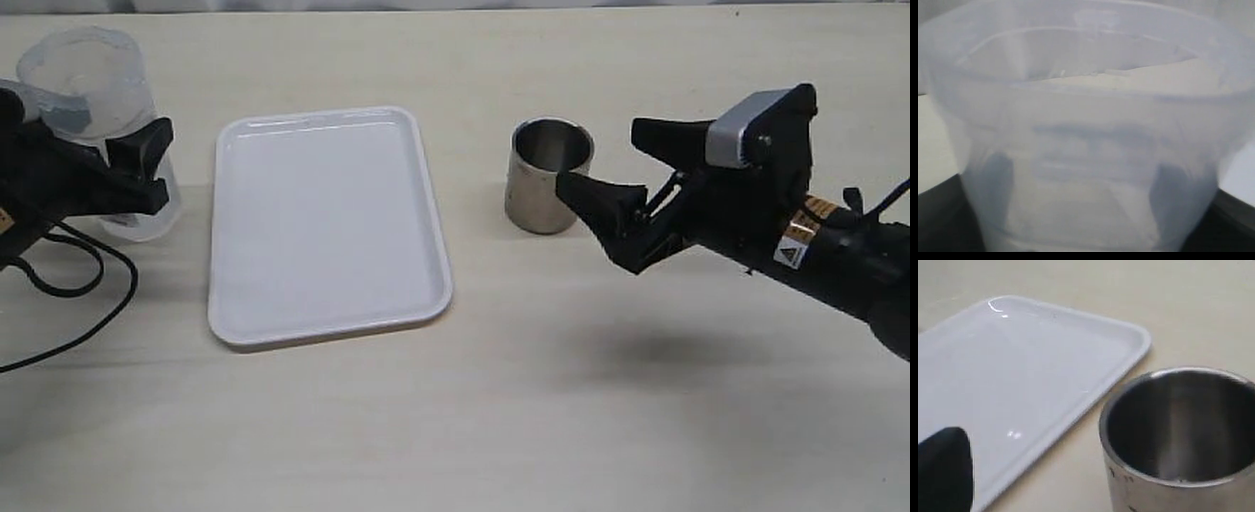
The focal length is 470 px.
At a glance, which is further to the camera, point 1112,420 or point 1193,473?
point 1193,473

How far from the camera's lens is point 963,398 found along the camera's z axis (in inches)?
14.20

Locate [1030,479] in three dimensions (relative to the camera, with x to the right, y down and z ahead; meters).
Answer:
(-0.032, 0.054, 0.286)

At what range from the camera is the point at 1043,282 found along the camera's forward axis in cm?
52.3

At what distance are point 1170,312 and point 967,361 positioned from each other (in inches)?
7.29

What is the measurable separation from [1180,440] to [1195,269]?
1.034ft

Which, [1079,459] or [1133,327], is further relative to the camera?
[1133,327]

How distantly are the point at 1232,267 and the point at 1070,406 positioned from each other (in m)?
0.269

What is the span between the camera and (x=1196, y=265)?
0.507 metres

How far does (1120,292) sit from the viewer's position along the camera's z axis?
475 millimetres

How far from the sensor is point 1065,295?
488 mm

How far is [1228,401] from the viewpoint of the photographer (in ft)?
0.695

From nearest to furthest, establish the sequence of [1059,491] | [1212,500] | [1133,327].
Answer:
[1212,500], [1059,491], [1133,327]

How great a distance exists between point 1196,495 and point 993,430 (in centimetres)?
19.1

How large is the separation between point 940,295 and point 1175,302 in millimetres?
260

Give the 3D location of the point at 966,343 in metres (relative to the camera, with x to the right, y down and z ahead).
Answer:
(-0.106, -0.039, 0.427)

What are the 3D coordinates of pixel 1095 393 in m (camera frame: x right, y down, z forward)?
(0.006, 0.005, 0.334)

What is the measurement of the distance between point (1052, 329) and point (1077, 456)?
6.44 inches

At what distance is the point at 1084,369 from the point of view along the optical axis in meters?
0.370

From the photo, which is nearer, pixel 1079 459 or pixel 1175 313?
pixel 1079 459

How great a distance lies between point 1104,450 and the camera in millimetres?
184

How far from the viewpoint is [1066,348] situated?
0.397 m

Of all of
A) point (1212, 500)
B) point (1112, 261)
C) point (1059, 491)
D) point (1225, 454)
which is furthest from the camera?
point (1112, 261)
